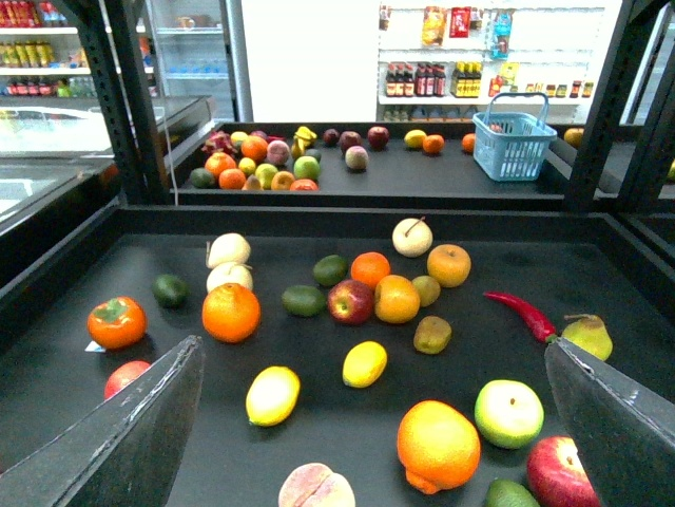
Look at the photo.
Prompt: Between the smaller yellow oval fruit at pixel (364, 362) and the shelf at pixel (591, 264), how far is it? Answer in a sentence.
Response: The straight-line distance between the shelf at pixel (591, 264) and the smaller yellow oval fruit at pixel (364, 362) is 0.629 metres.

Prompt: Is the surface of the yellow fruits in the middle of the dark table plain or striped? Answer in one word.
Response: Plain

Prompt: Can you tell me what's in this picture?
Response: Various fruits are spread out on a dark surface between two gripper fingers, with more produce and store shelves of bottles and packages in the background.

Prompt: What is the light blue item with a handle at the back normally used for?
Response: carrying shopping

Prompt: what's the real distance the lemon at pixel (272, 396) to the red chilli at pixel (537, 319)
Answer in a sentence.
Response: The real-world distance between the lemon at pixel (272, 396) and the red chilli at pixel (537, 319) is approximately 0.479 metres.

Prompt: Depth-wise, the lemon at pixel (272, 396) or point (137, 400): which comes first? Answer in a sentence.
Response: From the camera's viewpoint, the closer of the lemon at pixel (272, 396) and point (137, 400) is point (137, 400).

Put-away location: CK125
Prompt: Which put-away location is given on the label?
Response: The put-away location is CK125.

